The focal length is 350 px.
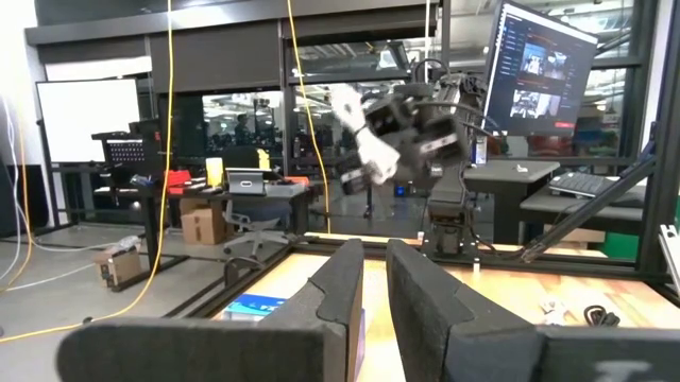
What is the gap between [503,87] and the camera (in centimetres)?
103.9

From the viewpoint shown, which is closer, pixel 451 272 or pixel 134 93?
pixel 451 272

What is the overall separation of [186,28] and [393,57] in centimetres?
191.3

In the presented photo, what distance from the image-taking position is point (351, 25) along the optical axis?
9.363 ft

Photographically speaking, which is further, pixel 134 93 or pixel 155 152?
pixel 134 93

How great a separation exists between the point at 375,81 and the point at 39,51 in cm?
335.6

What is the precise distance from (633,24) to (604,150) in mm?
1084

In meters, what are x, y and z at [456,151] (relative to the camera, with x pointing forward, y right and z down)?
(0.434, 0.143, -0.055)

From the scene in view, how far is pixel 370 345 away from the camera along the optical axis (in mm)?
472

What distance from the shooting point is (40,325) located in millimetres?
2106

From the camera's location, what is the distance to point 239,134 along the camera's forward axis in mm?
3493

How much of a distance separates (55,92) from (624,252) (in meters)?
4.314

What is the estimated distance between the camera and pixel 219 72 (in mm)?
3162

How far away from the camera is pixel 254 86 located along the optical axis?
3144 mm

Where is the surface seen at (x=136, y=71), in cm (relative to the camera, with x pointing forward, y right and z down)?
(327.7, -198.6, -118.6)

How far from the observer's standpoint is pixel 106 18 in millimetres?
3294

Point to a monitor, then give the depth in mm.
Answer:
(547, 64), 1130 mm

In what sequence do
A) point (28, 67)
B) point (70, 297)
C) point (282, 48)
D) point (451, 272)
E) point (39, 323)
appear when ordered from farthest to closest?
point (28, 67)
point (282, 48)
point (70, 297)
point (39, 323)
point (451, 272)
